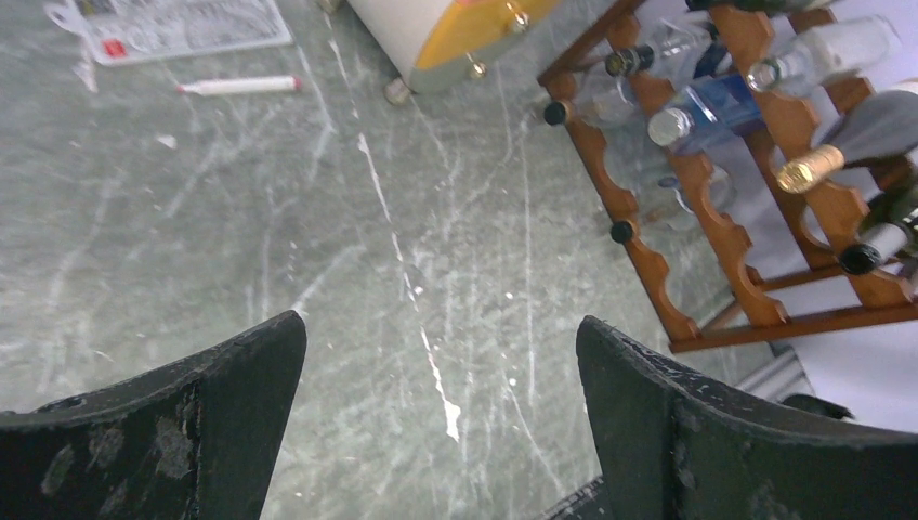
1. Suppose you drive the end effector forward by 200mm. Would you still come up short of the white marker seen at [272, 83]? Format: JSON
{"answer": true}
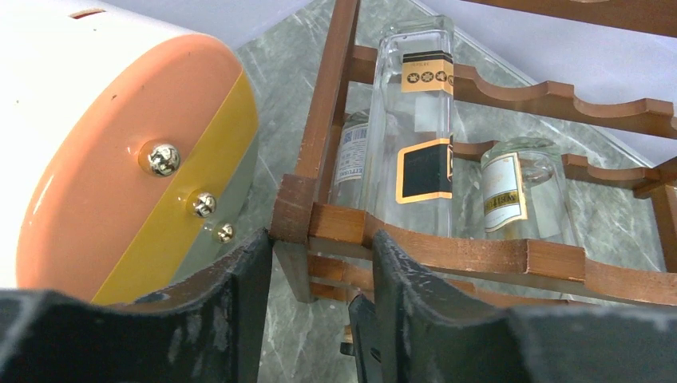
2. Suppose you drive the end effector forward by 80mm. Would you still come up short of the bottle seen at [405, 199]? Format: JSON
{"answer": false}
